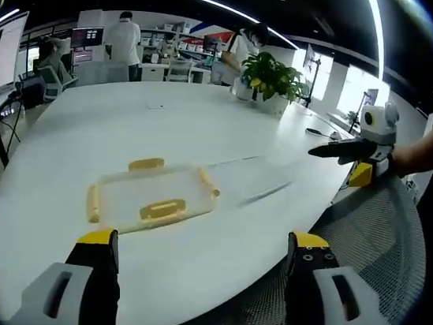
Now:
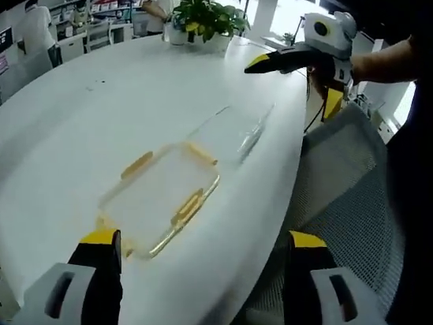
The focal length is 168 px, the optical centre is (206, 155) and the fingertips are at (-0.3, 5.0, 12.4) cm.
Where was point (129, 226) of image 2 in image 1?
[110, 205]
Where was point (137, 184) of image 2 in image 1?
[140, 181]
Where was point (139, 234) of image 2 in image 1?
[112, 214]
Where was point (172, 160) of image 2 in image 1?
[180, 177]
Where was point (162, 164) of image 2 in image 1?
[169, 176]
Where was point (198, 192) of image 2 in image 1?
[178, 201]
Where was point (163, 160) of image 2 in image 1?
[173, 174]
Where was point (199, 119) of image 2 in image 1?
[225, 158]
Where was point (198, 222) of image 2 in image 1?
[172, 230]
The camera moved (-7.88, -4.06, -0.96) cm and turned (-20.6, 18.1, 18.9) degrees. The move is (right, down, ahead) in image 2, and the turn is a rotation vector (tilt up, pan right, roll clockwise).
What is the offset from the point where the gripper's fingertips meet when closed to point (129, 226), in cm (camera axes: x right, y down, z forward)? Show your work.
Match in image 1: (110, 205)
Lens distortion: large, but it mostly cancels out here
With the camera's turn undone = (110, 205) rotated by (20.6, -18.1, -18.9) degrees = (52, 191)
Disparity in x = 52 - 129 = -77 px
Pixels from centre = 52 - 206 = -154 px
Depth = (focal length * move right - pixels from centre * move ahead) / disparity = (168 * (-7.88) - (-154) * (-0.96)) / (-77) = (-1323.84 - 147.84) / (-77) = -1471.68 / (-77) = 19.1 cm
Right of the camera ~ -10.2 cm
Down from the camera ~ 9.4 cm
Offset = (right, down, depth) - fingertips = (-10.2, 9.4, 19.1) - (-0.3, 5.0, 12.4) = (-9.9, 4.4, 6.7) cm
Between the fingers? no
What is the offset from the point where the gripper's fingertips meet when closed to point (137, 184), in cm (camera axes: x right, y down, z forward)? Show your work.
Match in image 1: (140, 181)
Lens distortion: small
With the camera's turn undone = (140, 181) rotated by (20.6, -18.1, -18.9) degrees = (74, 153)
Disparity in x = 74 - 137 = -63 px
Pixels from centre = 74 - 206 = -132 px
Depth = (focal length * move right - pixels from centre * move ahead) / disparity = (168 * (-7.88) - (-132) * (-0.96)) / (-63) = (-1323.84 - 126.72) / (-63) = -1450.56 / (-63) = 23.0 cm
Right of the camera ~ -10.1 cm
Down from the camera ~ 4.2 cm
Offset = (right, down, depth) - fingertips = (-10.1, 4.2, 23.0) - (-0.3, 5.0, 12.4) = (-9.8, -0.8, 10.6) cm
Between the fingers? no
